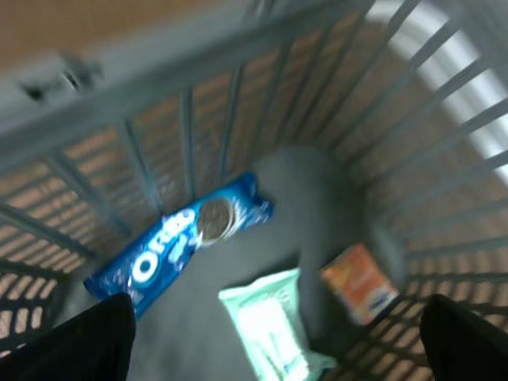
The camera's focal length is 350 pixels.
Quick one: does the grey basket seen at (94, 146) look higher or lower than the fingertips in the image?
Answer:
higher
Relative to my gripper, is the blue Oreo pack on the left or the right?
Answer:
left
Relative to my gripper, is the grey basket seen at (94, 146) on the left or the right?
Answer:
left
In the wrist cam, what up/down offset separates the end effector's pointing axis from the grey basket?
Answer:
up: 1.5 centimeters
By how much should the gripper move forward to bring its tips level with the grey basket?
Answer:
9.9 centimeters
